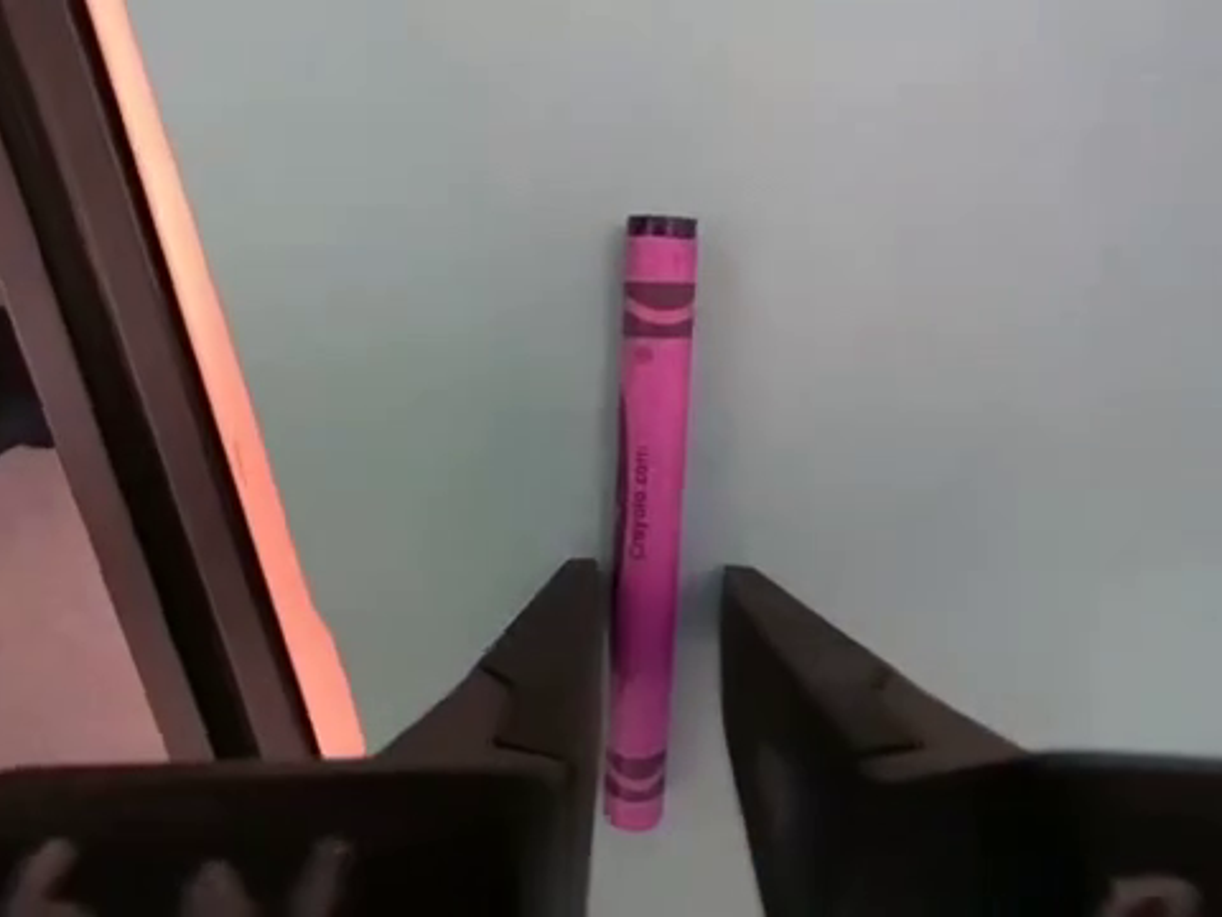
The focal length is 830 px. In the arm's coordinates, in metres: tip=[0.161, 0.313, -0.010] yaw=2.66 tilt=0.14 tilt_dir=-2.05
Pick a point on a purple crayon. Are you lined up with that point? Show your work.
Purple crayon: pixel (645, 436)
Going straight down, the gripper lands at: (662, 599)
Error right in the picture: about -0.003 m
Error up in the picture: about 0.023 m
Picture right, in the arm's axes = (cos(yaw), sin(yaw)) = (cos(2.66), sin(2.66)) = (-0.886, 0.463)
Picture up, in the arm's axes = (-sin(yaw), cos(yaw)) = (-0.463, -0.886)
Move = error right * picture right + error up * picture up = -0.003 * (-0.886, 0.463) + 0.023 * (-0.463, -0.886) = (-0.008, -0.022) m
Target = tip + move = (0.161, 0.313) + (-0.008, -0.022) = (0.153, 0.291) m
Length of the move = sqrt((-0.008)^2 + (-0.022)^2) = 0.023 m
Lined up (within 0.02 m)? 0.023 >= 0.02, so no
